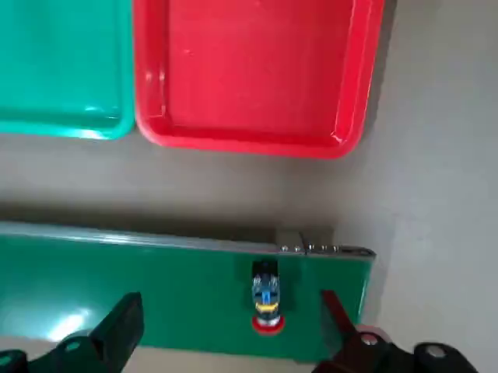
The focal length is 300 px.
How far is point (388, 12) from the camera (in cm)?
33.7
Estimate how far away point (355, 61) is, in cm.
33.3
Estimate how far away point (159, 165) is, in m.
0.397
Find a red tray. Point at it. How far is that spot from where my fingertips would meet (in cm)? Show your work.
Where the fingertips would meet: pixel (233, 293), depth ≈ 15.6 cm
Red tray: pixel (267, 77), depth ≈ 35.9 cm
Forward = object depth − fingertip depth = 35.9 − 15.6 = 20.3 cm
Right of the fingertips ≈ 2.9 cm
Down from the fingertips ≈ -18.7 cm
Distance = √(forward² + right² + down²) = √(20.3² + 2.9² + (-18.7)²) = 27.8 cm
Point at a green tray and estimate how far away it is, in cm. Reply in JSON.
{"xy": [64, 276], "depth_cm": 36.9}
